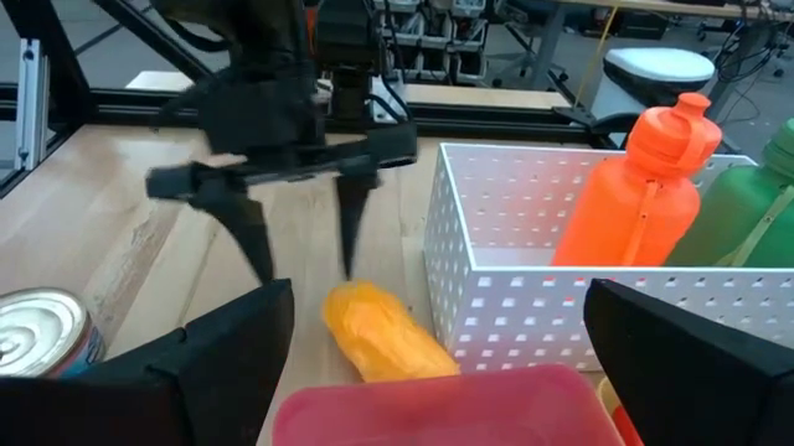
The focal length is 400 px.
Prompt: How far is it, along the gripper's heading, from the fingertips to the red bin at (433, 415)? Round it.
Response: Close to 0.11 m.

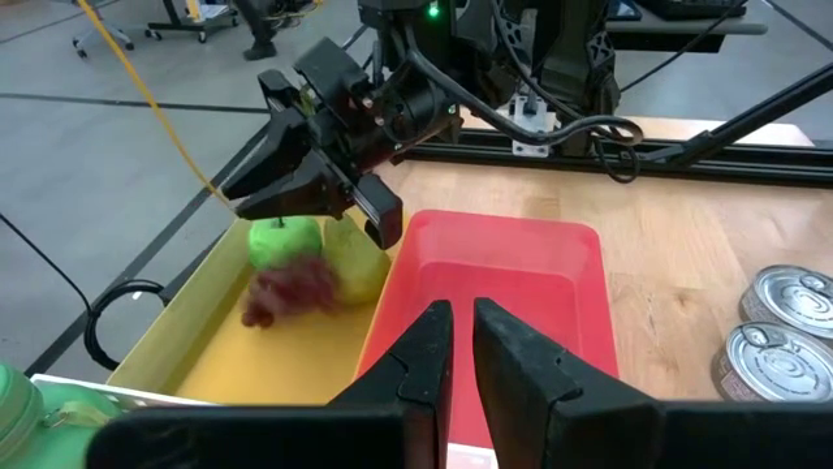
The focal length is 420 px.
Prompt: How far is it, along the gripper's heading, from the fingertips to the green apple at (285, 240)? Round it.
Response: Close to 0.30 m.

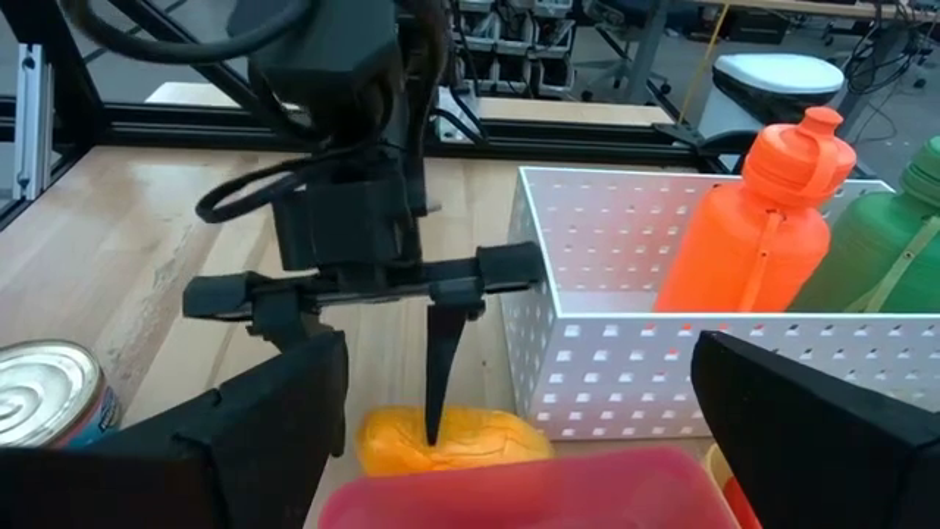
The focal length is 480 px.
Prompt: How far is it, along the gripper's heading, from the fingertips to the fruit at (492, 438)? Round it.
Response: Close to 0.11 m.

